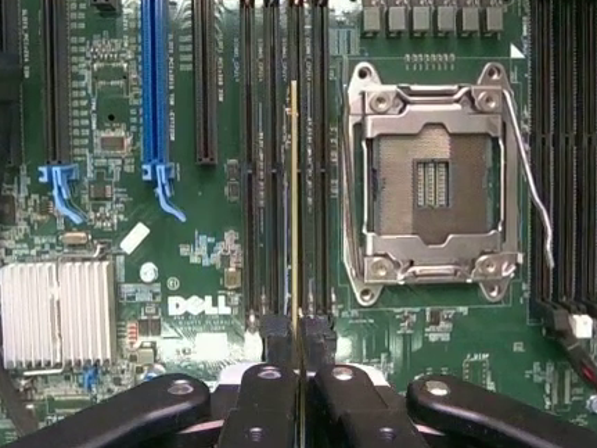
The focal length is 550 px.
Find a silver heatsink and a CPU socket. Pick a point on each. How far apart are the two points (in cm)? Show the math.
Silver heatsink: pixel (58, 304), depth ≈ 22.4 cm
CPU socket: pixel (431, 151), depth ≈ 23.1 cm
Offset across the image ≈ 16.8 cm
Depth offset = 23.1 - 22.4 = 0.7 cm
Total distance = √(offset across the image² + depth offset²) = √(16.8² + 0.7²) = 16.8 cm
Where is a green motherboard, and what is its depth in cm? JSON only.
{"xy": [194, 287], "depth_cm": 23.3}
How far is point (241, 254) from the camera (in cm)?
23.3
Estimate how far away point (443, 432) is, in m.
0.10
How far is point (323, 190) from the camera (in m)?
0.23
